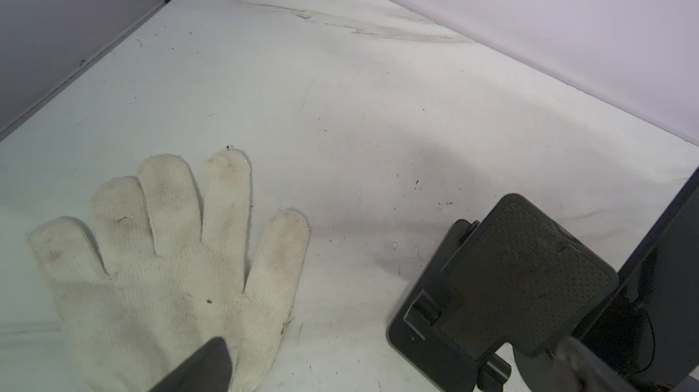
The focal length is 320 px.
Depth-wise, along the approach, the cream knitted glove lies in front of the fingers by 84 mm.
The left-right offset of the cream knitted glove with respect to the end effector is 160 mm to the left.
